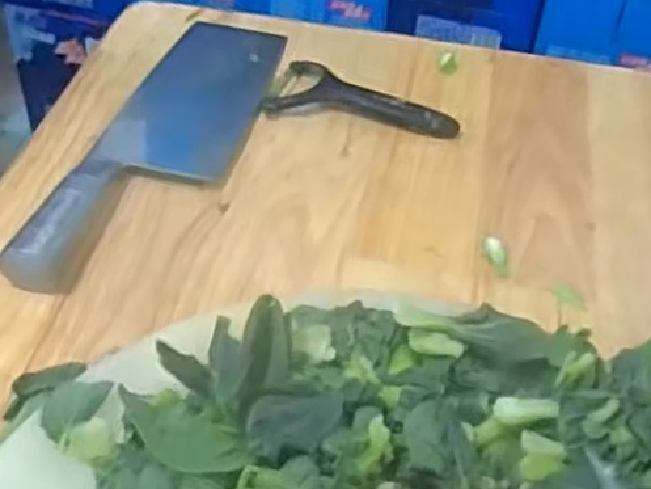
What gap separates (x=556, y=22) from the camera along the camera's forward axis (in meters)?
1.364

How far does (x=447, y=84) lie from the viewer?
0.707 m

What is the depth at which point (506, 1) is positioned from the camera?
1.356 m

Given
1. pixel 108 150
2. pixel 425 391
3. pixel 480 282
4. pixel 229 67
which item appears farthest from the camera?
pixel 229 67

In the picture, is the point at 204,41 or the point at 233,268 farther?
the point at 204,41

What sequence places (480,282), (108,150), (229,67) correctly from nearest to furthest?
(480,282) < (108,150) < (229,67)

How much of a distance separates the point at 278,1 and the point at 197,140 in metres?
0.878

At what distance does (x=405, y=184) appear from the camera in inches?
24.32

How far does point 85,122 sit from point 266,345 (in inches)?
11.70

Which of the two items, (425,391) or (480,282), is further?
(480,282)

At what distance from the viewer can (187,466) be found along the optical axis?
0.366 metres

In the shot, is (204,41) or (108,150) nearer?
(108,150)

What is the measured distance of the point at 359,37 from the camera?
0.754m

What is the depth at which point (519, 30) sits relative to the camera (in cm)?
138.0

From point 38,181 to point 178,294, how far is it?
0.141 m

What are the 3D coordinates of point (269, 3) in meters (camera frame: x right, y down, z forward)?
(-0.090, -0.388, 1.452)

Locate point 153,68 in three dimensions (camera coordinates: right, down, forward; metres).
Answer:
(-0.132, -0.135, 0.698)

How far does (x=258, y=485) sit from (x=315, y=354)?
0.290ft

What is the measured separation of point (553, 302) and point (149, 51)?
0.377 metres

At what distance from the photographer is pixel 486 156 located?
2.121 feet

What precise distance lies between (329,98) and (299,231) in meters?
0.130

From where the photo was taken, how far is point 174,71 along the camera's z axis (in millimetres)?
696

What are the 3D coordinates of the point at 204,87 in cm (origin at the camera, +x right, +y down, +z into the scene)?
(-9.1, -11.9, 68.4)
